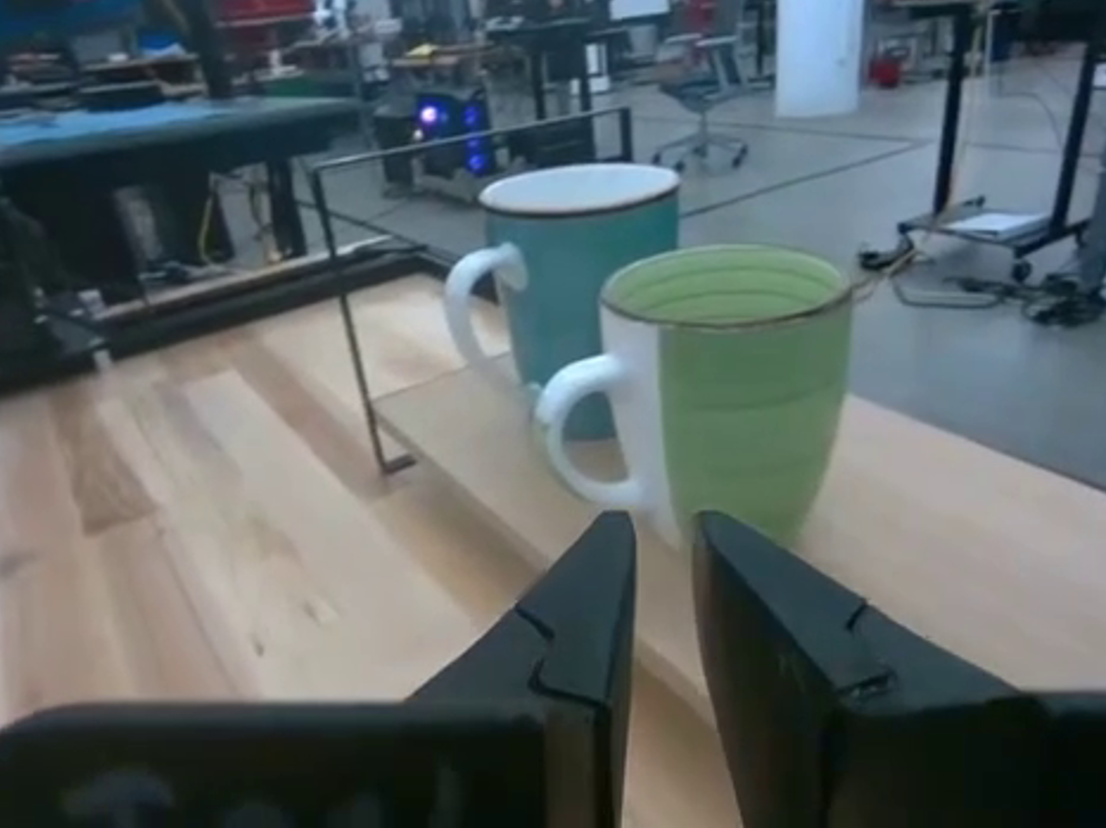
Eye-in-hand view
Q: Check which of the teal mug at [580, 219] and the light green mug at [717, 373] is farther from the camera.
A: the teal mug
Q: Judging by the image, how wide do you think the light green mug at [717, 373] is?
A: about 8.8 centimeters
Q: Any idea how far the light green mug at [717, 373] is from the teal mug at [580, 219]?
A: about 11.9 centimeters
